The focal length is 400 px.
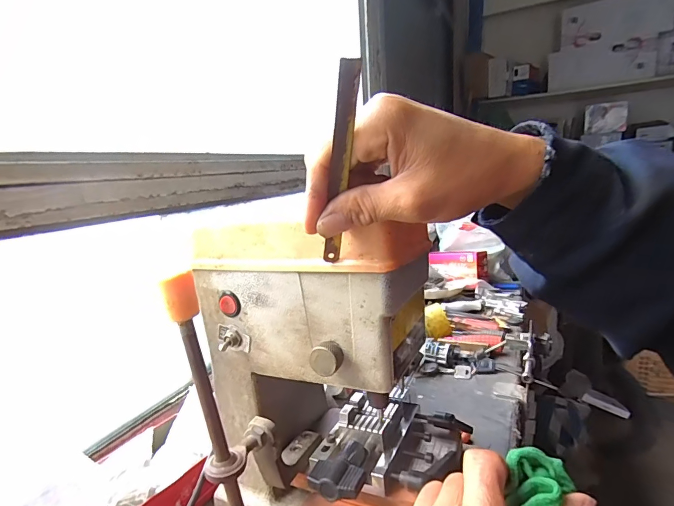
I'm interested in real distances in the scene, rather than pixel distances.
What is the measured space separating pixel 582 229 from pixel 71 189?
42.5cm

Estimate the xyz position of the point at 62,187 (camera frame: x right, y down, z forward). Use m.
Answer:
(-0.255, -0.061, 0.372)

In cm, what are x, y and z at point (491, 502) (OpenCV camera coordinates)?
(8.5, 13.7, 22.0)

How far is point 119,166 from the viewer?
0.427 metres

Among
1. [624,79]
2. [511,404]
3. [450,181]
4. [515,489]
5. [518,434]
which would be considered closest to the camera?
[450,181]

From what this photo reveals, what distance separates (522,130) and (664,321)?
0.158 metres

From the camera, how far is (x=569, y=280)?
0.852 ft

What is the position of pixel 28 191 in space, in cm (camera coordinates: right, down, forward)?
(-26.8, -5.4, 34.7)

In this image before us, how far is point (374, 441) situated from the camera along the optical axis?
326mm

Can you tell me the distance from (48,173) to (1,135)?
36.99 inches

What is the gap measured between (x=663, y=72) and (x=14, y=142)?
204.5 cm

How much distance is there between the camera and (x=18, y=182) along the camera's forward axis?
33.9 cm

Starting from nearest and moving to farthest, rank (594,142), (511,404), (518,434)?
(518,434) < (511,404) < (594,142)

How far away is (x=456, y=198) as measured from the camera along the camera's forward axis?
0.225m

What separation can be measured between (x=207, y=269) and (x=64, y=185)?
0.172 m

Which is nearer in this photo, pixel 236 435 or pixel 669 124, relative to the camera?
pixel 236 435

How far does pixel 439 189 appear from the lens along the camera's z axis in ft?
0.722

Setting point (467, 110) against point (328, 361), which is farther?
point (467, 110)

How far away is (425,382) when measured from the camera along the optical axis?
0.612 meters

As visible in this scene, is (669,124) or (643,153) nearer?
(643,153)

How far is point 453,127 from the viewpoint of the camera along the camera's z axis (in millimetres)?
222

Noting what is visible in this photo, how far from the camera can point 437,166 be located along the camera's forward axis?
217mm

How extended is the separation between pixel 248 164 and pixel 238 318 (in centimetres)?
35.6
